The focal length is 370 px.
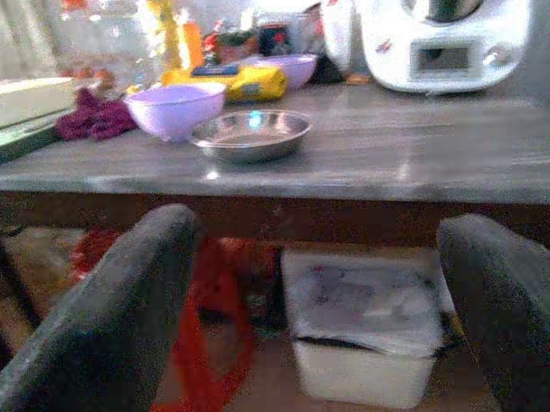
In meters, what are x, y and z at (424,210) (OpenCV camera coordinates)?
(0.150, 0.005, 0.365)

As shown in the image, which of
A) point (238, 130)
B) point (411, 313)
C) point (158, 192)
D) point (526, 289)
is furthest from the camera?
point (411, 313)

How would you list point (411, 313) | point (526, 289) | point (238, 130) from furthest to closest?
point (411, 313)
point (238, 130)
point (526, 289)

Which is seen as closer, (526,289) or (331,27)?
(526,289)

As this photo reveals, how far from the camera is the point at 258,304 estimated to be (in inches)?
42.92

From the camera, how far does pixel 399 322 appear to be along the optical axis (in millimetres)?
782

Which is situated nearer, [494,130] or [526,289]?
[526,289]

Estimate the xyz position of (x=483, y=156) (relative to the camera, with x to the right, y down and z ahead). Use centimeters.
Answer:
(23.1, -5.5, 40.1)

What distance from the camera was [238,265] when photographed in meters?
1.049

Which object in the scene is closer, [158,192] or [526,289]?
[526,289]

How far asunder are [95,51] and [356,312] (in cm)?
96.5

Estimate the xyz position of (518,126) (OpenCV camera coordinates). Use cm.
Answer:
(33.1, -10.9, 49.0)

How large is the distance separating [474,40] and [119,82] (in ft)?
2.779

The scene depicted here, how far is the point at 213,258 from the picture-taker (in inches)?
31.83

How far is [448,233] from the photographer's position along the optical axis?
9.7 centimetres

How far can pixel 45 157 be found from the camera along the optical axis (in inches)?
19.99

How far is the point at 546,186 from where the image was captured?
1.083 ft

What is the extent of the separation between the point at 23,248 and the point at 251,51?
0.829m

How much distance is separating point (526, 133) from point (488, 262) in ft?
1.594

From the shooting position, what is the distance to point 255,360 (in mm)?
1022

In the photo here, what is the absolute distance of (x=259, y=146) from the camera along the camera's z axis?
0.402 m

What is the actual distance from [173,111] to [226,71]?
271mm
